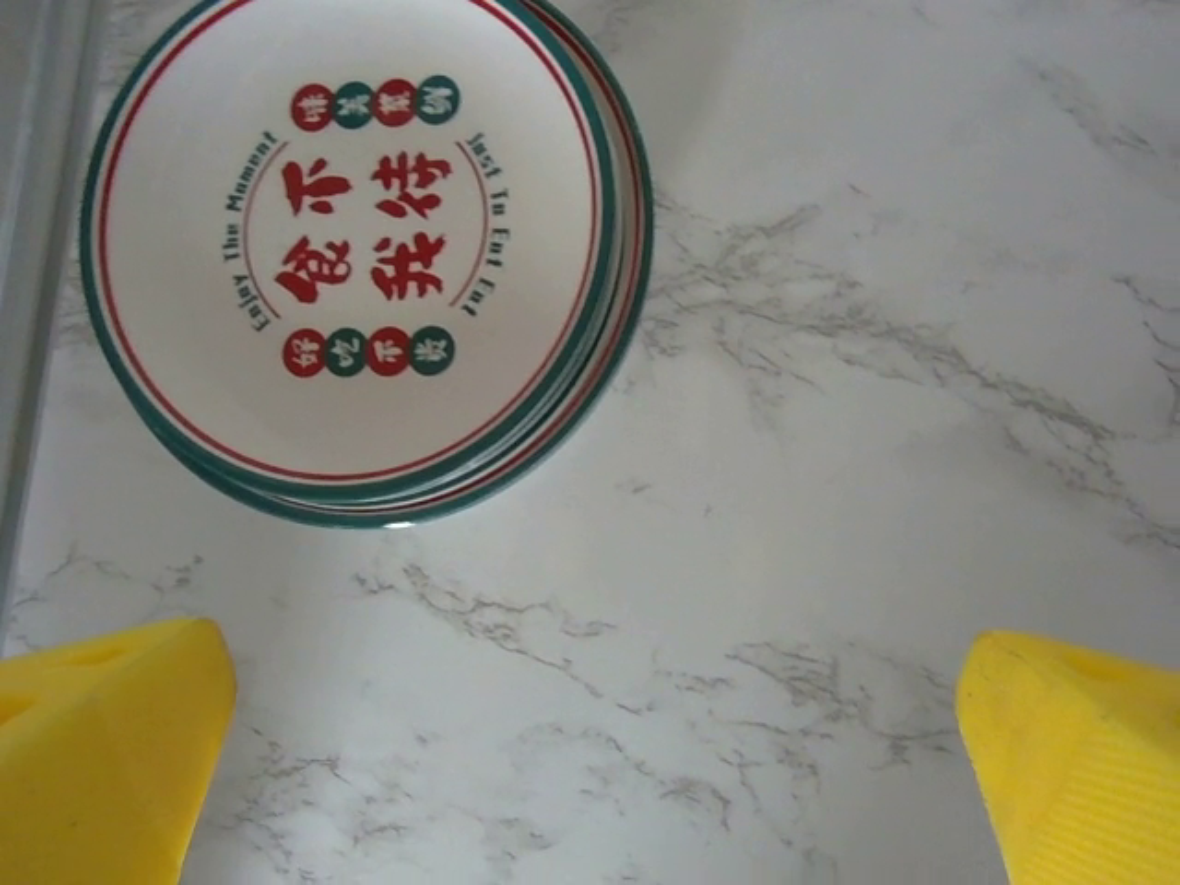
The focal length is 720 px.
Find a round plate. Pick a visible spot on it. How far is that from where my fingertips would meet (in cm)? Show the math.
Where the fingertips would meet: pixel (594, 664), depth ≈ 9.5 cm
Round plate: pixel (362, 286), depth ≈ 24.2 cm
Forward = object depth - fingertip depth = 24.2 - 9.5 = 14.7 cm
Right of the fingertips ≈ -7.7 cm
Down from the fingertips ≈ -8.1 cm
Distance = sqrt(forward^2 + right^2 + down^2) = sqrt(14.7^2 + (-7.7)^2 + (-8.1)^2) = 18.5 cm
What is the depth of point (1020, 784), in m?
0.082
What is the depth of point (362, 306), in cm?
24.2
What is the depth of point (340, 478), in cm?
23.1
